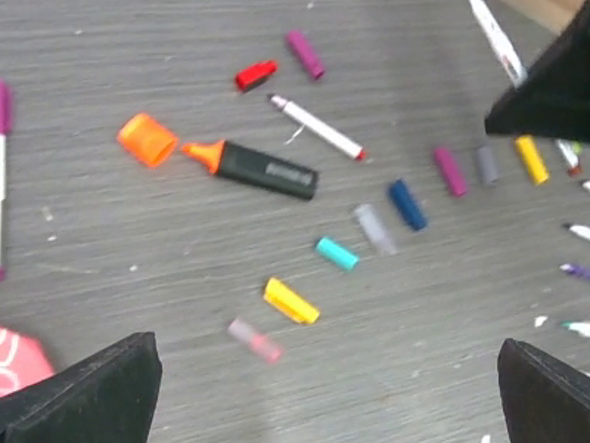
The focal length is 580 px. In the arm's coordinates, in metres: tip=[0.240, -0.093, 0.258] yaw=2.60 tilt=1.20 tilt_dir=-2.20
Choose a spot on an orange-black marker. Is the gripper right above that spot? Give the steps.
Orange-black marker: pixel (226, 160)
Where the gripper would land: (239, 418)
Gap right in the image: about -0.022 m
Gap up in the image: about 0.176 m
Image right, in the arm's axes = (cos(yaw), sin(yaw)) = (cos(2.60), sin(2.60)) = (-0.857, 0.516)
Image up, in the arm's axes = (-sin(yaw), cos(yaw)) = (-0.516, -0.857)
Move = gap right * image right + gap up * image up = -0.022 * (-0.857, 0.516) + 0.176 * (-0.516, -0.857) = (-0.072, -0.162) m
Goal = tip + move = (0.240, -0.093) + (-0.072, -0.162) = (0.168, -0.255) m
Distance to move = sqrt((-0.072)^2 + (-0.162)^2) = 0.177 m
Lined up (within 0.02 m)? 0.177 >= 0.02, so no
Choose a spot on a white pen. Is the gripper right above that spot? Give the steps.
White pen: pixel (292, 110)
Where the gripper would land: (239, 418)
Gap right in the image: about 0.025 m
Gap up in the image: about 0.231 m
Image right, in the arm's axes = (cos(yaw), sin(yaw)) = (cos(2.60), sin(2.60)) = (-0.857, 0.516)
Image up, in the arm's axes = (-sin(yaw), cos(yaw)) = (-0.516, -0.857)
Move = gap right * image right + gap up * image up = 0.025 * (-0.857, 0.516) + 0.231 * (-0.516, -0.857) = (-0.141, -0.185) m
Goal = tip + move = (0.240, -0.093) + (-0.141, -0.185) = (0.099, -0.278) m
Distance to move = sqrt((-0.141)^2 + (-0.185)^2) = 0.233 m
Lined up (within 0.02 m)? 0.233 >= 0.02, so no
